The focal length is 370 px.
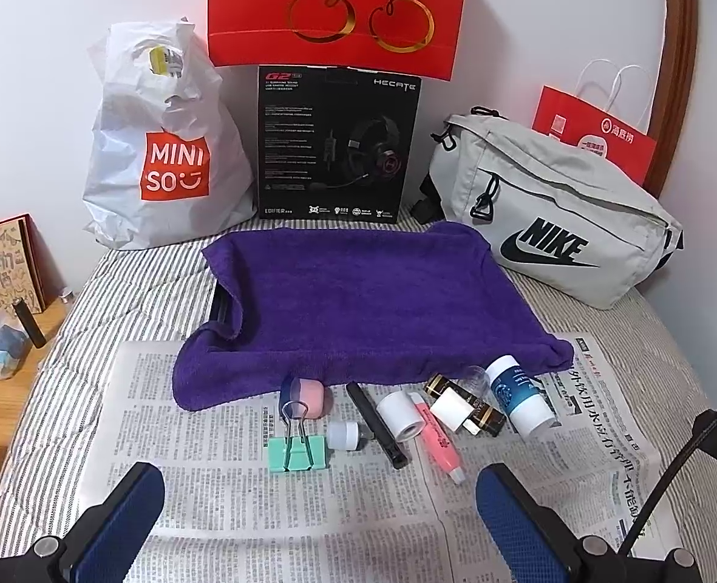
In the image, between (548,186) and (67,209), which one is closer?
(548,186)

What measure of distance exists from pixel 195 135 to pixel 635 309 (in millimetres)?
705

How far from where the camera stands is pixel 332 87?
43.7 centimetres

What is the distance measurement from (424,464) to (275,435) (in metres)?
0.121

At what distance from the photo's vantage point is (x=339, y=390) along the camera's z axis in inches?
12.48

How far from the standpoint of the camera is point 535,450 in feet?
0.942

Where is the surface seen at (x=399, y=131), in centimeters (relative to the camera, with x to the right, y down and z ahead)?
(6.1, -22.6, 48.9)

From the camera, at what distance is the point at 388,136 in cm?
49.0

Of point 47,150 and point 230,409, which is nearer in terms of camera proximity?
point 230,409

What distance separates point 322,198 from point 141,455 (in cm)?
42.0

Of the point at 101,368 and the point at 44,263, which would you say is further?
the point at 44,263

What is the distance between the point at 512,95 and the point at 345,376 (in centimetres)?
56.2

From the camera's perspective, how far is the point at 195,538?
0.631 feet

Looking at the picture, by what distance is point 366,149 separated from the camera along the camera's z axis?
49.9cm

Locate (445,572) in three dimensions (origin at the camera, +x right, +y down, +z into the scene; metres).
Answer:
(0.065, 0.183, 0.192)

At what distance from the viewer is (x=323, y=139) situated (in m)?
0.482

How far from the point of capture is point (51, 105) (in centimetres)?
42.5
